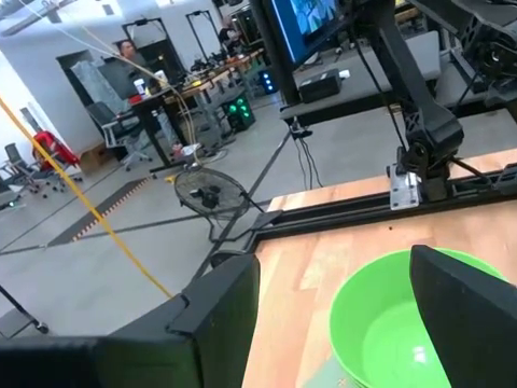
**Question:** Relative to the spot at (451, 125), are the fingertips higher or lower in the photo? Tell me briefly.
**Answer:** In the photo, the fingertips appear lower than the spot at (451, 125).

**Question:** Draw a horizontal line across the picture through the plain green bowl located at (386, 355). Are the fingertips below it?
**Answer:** No.

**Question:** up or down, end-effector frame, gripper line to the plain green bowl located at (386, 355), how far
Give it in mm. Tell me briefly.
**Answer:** A correction of 136 mm down.

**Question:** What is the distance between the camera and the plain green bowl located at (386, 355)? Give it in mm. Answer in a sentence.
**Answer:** It's roughly 249 mm from the lens.

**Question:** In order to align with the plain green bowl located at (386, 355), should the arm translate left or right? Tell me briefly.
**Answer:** Right, judging by the image.

